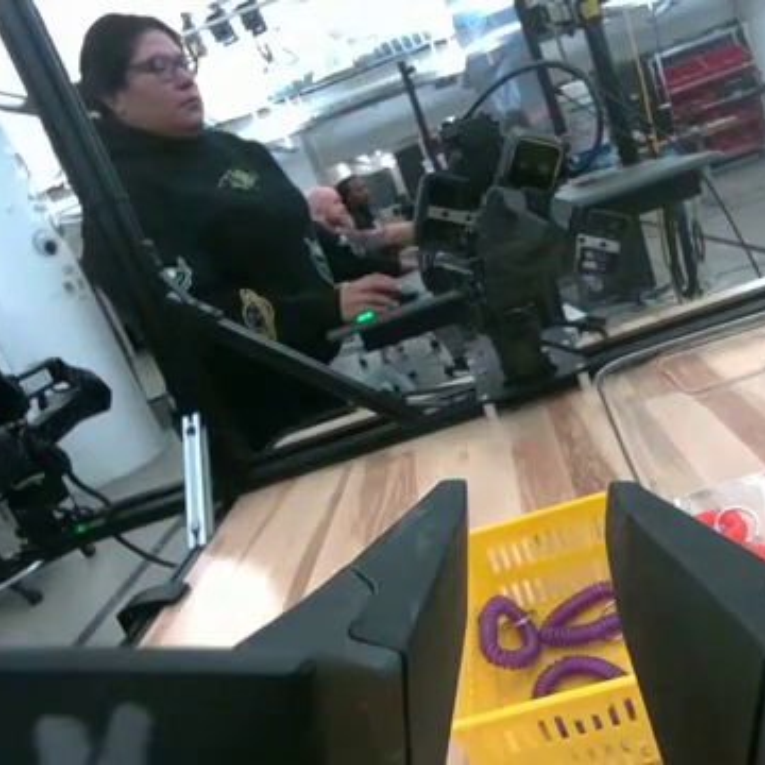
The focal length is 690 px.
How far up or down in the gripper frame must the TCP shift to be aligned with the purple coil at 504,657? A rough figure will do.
Down by 20 cm
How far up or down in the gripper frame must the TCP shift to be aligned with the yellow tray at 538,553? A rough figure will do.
Down by 18 cm
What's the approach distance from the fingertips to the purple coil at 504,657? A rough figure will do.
~18 cm
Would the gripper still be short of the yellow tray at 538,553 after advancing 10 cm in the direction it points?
Yes
